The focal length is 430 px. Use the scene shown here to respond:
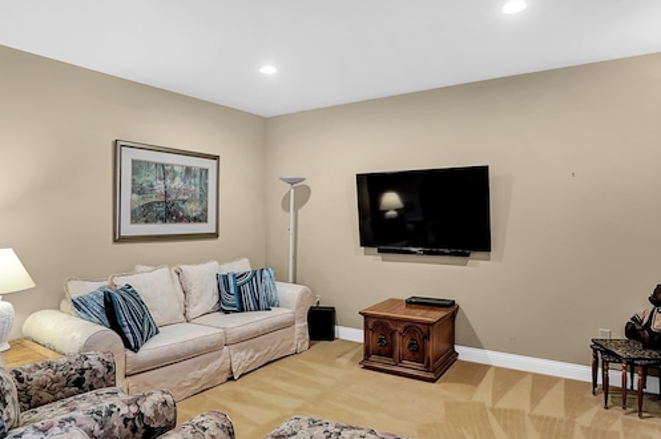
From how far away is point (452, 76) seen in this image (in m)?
3.93

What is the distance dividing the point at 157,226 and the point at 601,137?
161 inches

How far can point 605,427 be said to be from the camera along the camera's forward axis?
2.83 metres

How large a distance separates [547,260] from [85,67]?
434 centimetres

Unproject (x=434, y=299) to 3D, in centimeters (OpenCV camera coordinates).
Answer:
(101, 79, 419)

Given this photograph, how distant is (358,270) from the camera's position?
4.80 metres

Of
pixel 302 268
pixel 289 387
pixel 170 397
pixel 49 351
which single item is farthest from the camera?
pixel 302 268

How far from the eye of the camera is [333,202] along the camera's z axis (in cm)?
496

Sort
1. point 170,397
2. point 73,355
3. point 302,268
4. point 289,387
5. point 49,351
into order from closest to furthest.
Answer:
point 170,397 → point 73,355 → point 49,351 → point 289,387 → point 302,268

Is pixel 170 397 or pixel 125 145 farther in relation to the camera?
pixel 125 145

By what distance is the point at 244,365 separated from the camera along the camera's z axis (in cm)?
377

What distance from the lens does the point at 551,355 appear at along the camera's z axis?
3.77m

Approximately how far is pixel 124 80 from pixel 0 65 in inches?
38.6

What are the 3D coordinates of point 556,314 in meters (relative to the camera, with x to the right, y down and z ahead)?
(1.97, 0.83, 3.75)

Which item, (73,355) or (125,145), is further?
(125,145)

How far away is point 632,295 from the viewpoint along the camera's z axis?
348cm

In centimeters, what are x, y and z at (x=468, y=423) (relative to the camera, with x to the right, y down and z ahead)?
(94, 139, 291)

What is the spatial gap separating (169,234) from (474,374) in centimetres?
320

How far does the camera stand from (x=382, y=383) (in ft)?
11.8

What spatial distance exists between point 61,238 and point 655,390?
492 cm

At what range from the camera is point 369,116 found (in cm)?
471

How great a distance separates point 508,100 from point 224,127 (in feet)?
9.96

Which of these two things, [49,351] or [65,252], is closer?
[49,351]
